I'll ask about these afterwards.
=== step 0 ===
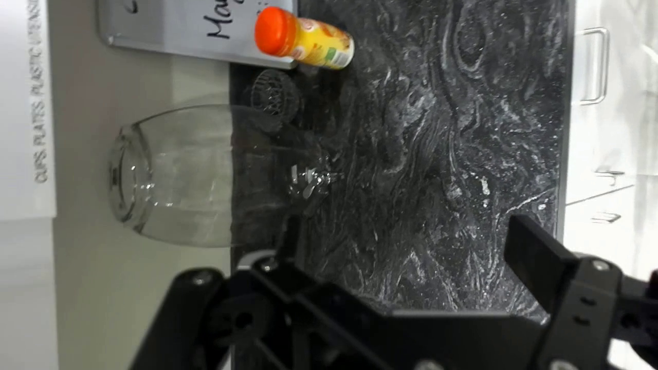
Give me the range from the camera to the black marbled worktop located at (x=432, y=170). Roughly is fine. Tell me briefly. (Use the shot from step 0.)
Close to 59 centimeters.
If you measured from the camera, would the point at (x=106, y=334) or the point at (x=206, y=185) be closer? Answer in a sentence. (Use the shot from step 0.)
The point at (x=206, y=185) is nearer the lens.
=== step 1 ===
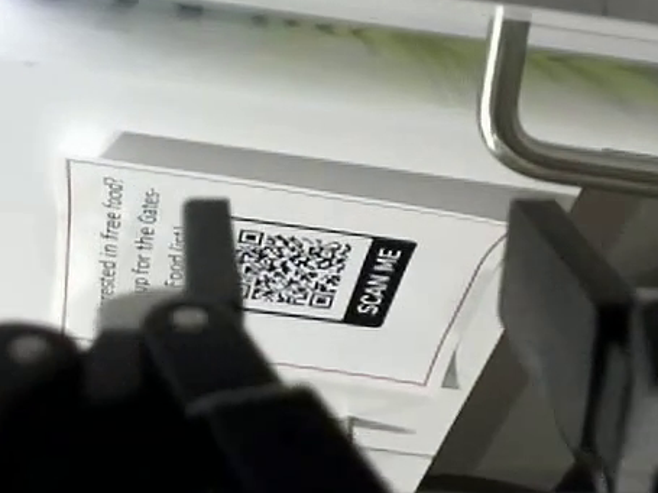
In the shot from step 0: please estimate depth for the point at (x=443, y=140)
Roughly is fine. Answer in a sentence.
The camera is 57 centimeters from the point at (x=443, y=140).
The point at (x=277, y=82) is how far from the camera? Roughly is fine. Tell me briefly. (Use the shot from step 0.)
Somewhere near 79 centimeters.
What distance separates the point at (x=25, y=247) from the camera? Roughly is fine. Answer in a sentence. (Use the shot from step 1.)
The point at (x=25, y=247) sits about 68 centimeters away.
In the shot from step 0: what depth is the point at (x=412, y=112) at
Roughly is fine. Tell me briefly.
Approximately 61 centimeters.
